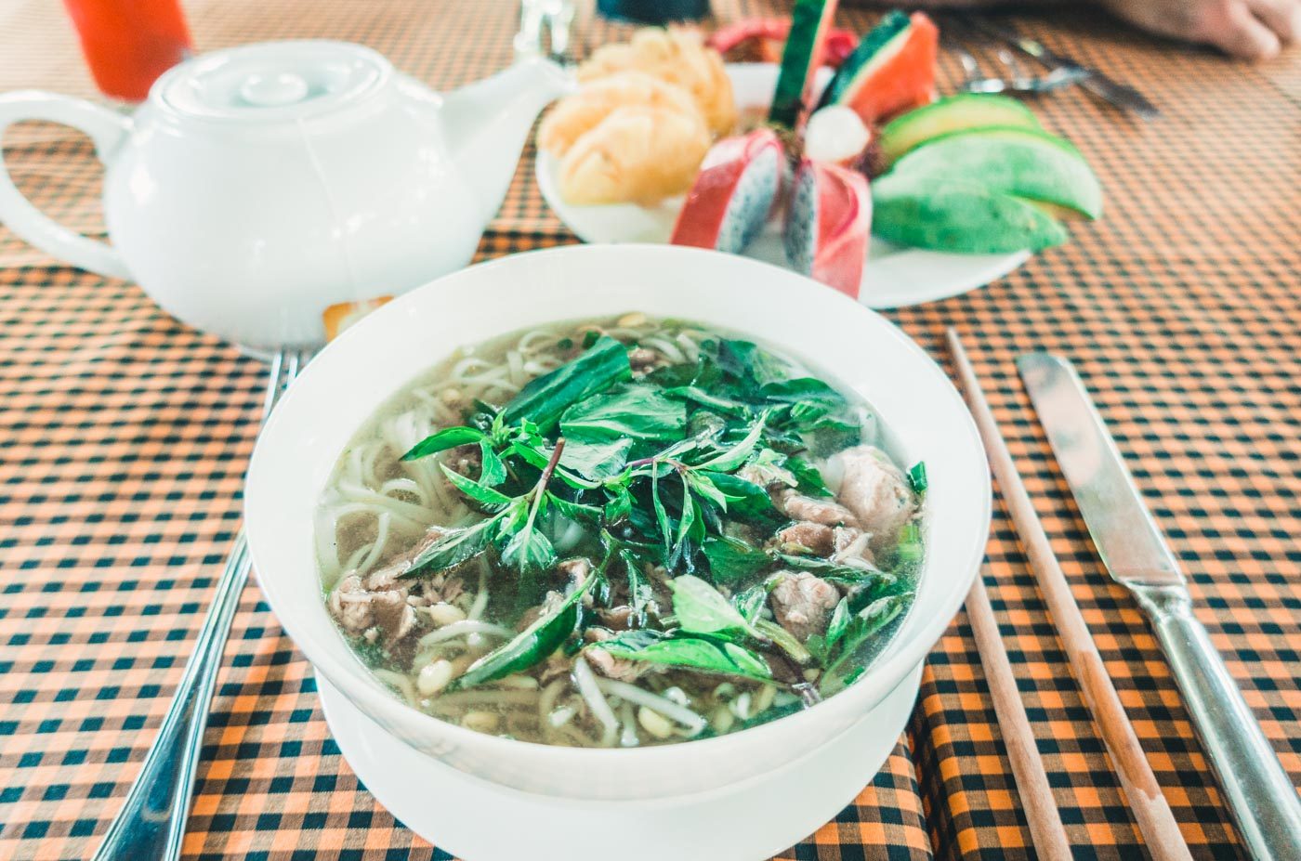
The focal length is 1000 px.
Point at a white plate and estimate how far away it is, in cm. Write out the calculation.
Pixel: (885, 257)
Opposite edges: (537, 164), (1005, 273)
Size in pixels = sqrt((1005 - 537)^2 + (273 - 164)^2) = 481 px
Physical size: about 18.7 cm
Depth = focal length * physical size / size in pixels = 1000 * 18.7 / 481 = 38.9 cm
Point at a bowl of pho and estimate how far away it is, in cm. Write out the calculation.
Pixel: (615, 516)
Opposite edges: (251, 527), (985, 506)
Size in pixels = sqrt((985 - 251)^2 + (527 - 506)^2) = 734 px
Physical size: about 19.6 cm
Depth = focal length * physical size / size in pixels = 1000 * 19.6 / 734 = 26.7 cm
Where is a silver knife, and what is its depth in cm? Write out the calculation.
Pixel: (1066, 62)
Opposite edges: (962, 16), (1160, 114)
Size in pixels = sqrt((1160 - 962)^2 + (114 - 16)^2) = 221 px
Physical size: about 12.0 cm
Depth = focal length * physical size / size in pixels = 1000 * 12.0 / 221 = 54.3 cm
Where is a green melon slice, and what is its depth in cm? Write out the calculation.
Pixel: (1011, 165)
Opposite edges: (901, 158), (1097, 181)
Size in pixels = sqrt((1097 - 901)^2 + (181 - 158)^2) = 197 px
Physical size: about 7.7 cm
Depth = focal length * physical size / size in pixels = 1000 * 7.7 / 197 = 39.1 cm
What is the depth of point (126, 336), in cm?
37.3
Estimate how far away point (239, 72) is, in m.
0.335
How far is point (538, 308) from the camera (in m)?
0.328
